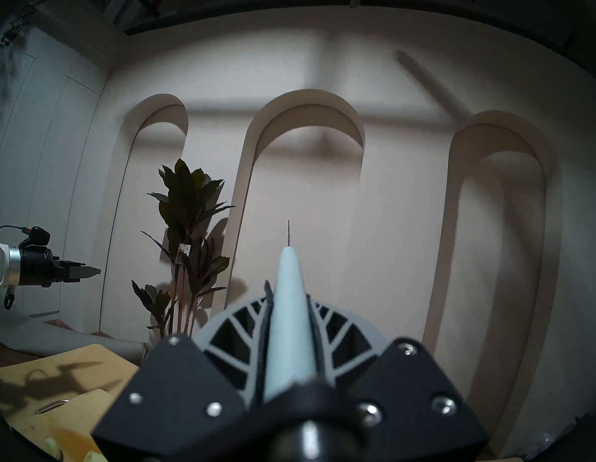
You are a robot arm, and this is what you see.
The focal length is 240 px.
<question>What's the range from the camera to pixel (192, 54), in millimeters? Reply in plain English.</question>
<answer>Pixel (192, 54) has a depth from the camera of 1819 millimeters.</answer>
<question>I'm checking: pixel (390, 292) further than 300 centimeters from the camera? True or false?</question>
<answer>false</answer>
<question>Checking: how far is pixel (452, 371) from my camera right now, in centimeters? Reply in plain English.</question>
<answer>The z-distance from the camera to pixel (452, 371) is 137.7 centimeters.</answer>
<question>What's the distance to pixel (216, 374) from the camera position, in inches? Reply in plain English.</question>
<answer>The distance from the camera to pixel (216, 374) is 2.4 inches.</answer>
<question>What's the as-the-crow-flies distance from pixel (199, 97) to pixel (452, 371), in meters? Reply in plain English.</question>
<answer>Pixel (452, 371) lies at a distance from pixel (199, 97) of about 2.617 meters.</answer>
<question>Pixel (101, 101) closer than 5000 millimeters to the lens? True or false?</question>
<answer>true</answer>
